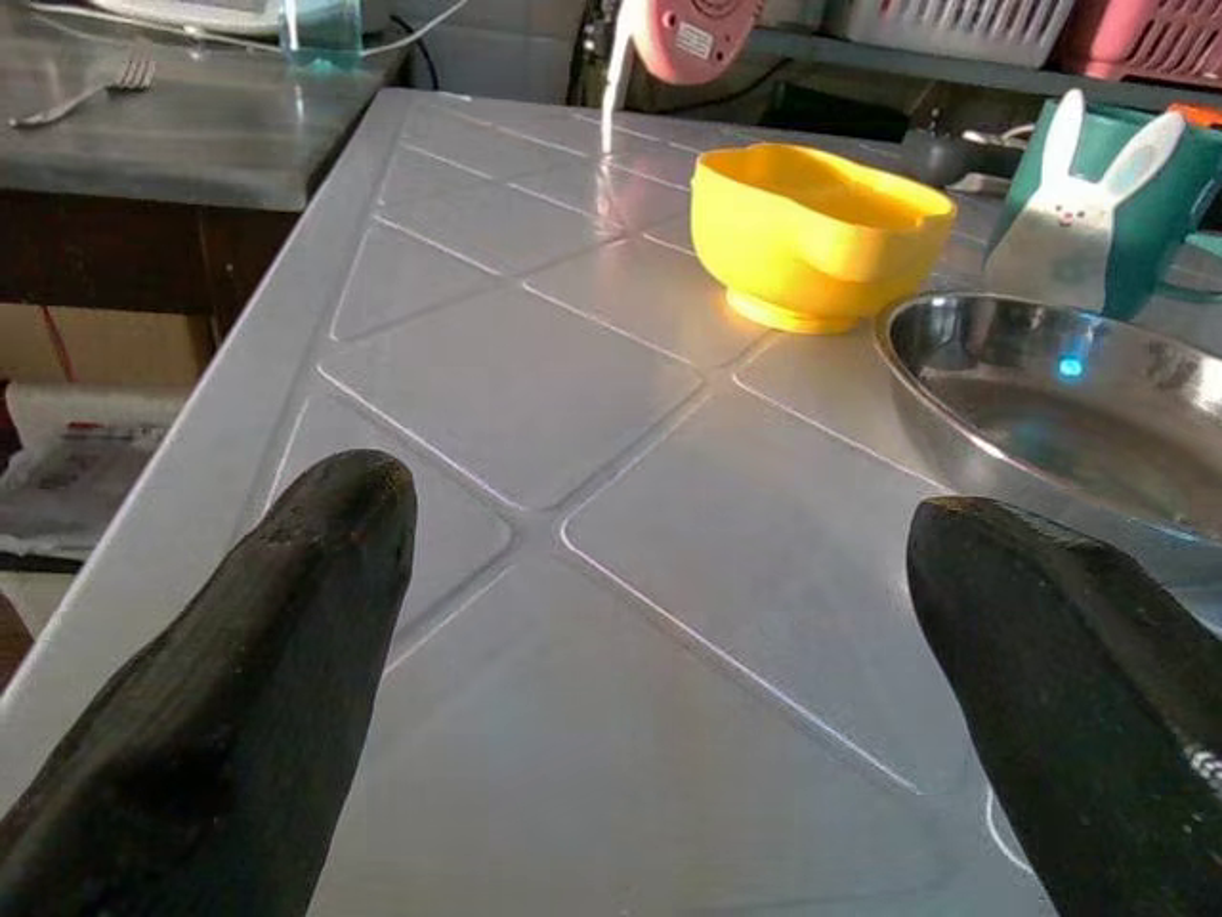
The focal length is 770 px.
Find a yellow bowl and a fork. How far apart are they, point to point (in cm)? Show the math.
Yellow bowl: pixel (812, 237), depth ≈ 27.0 cm
Fork: pixel (134, 77), depth ≈ 56.5 cm
Difference in the image plane ≈ 47.0 cm
Depth difference = 56.5 - 27.0 = 29.5 cm
Total distance = sqrt(difference in the image plane^2 + depth difference^2) = sqrt(47.0^2 + 29.5^2) = 55.5 cm
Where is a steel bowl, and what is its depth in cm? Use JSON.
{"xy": [1072, 415], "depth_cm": 27.5}
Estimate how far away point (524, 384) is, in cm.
25.5
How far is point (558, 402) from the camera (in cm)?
24.9
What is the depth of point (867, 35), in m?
0.727
